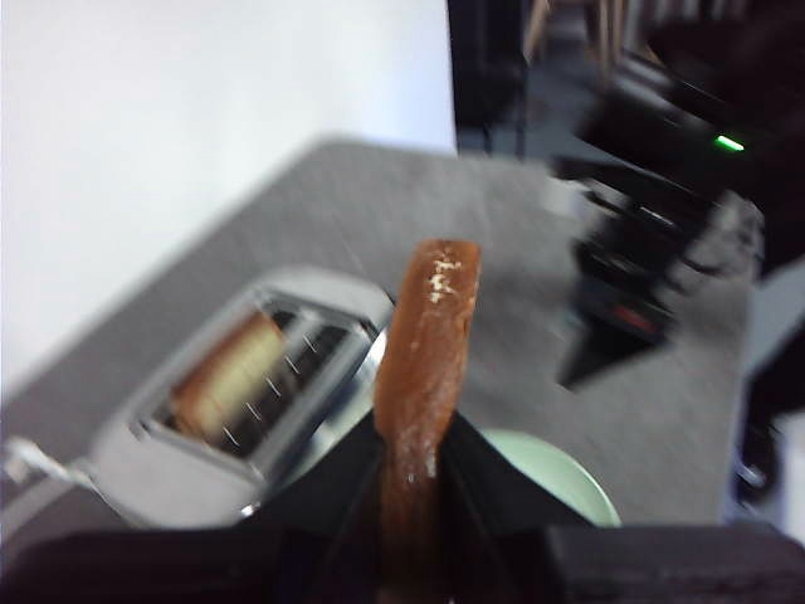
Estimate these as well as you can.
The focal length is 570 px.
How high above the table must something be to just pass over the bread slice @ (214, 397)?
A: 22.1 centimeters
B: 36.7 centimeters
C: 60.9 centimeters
A: 22.1 centimeters
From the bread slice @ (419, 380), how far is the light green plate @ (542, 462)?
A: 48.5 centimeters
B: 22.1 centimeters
A: 48.5 centimeters
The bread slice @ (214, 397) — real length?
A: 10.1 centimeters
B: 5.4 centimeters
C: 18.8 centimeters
A: 10.1 centimeters
